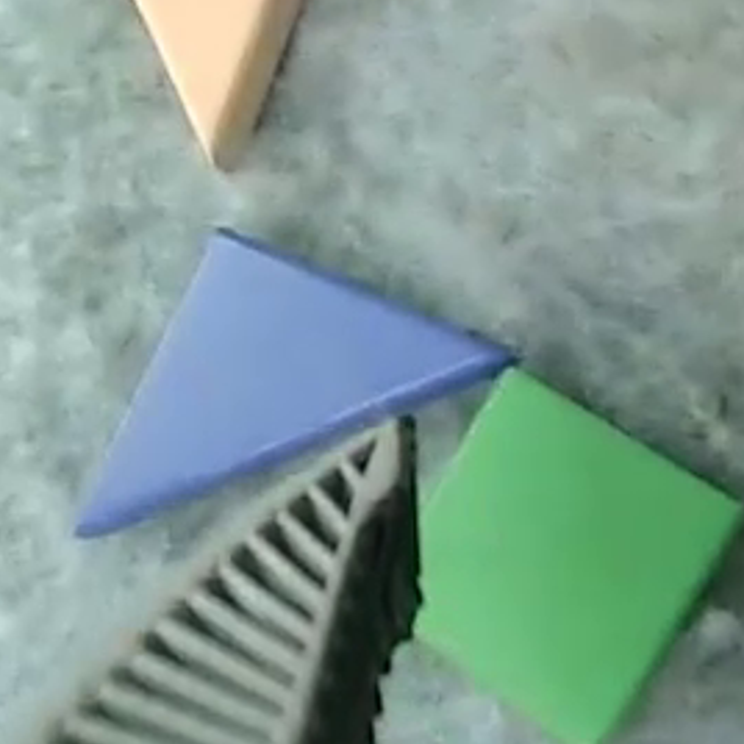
the green square at (570, 545) grip opening (millimetres)	33
